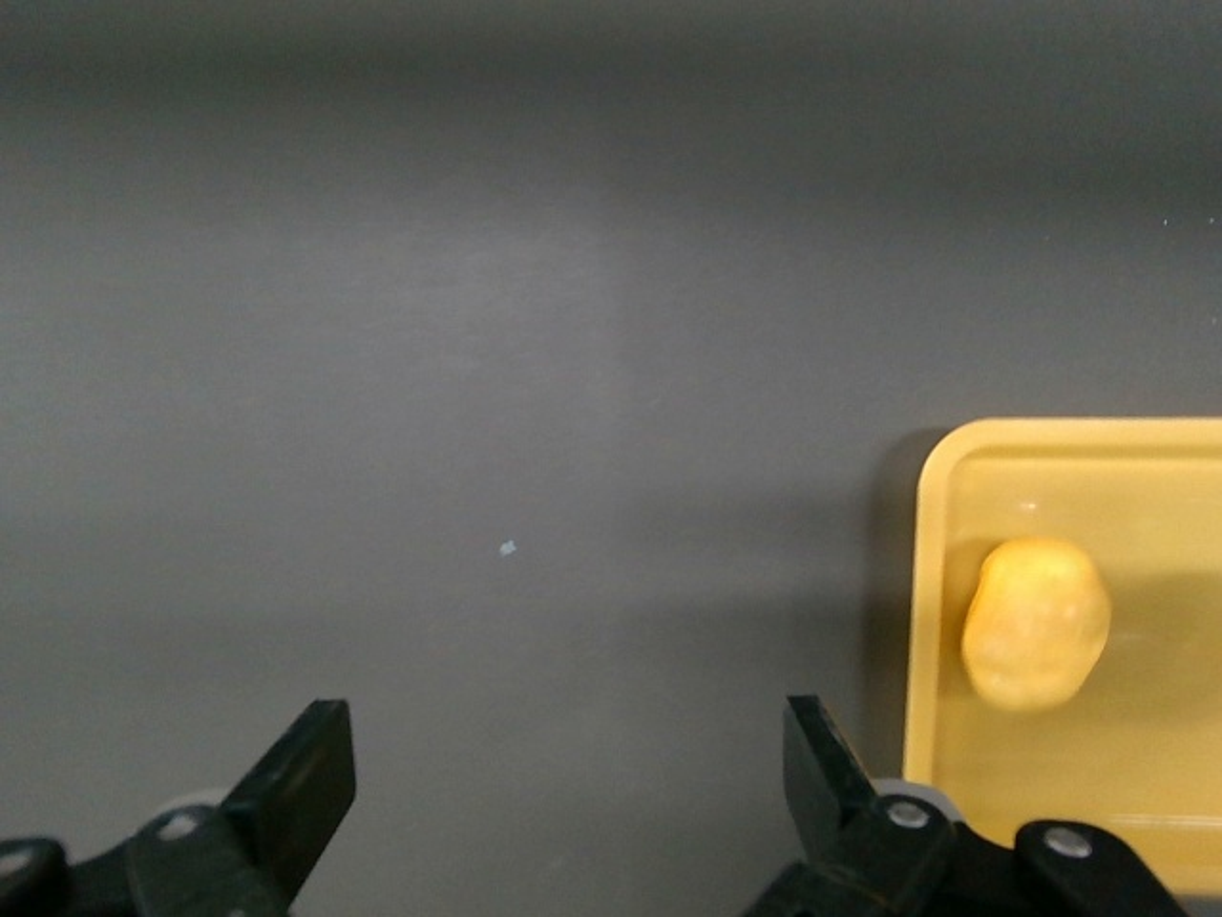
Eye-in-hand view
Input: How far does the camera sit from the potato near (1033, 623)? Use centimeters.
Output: 36.9
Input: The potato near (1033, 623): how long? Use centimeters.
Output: 9.4
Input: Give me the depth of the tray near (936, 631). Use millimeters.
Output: 395
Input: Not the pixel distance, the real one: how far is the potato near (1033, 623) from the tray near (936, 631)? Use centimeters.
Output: 4.7
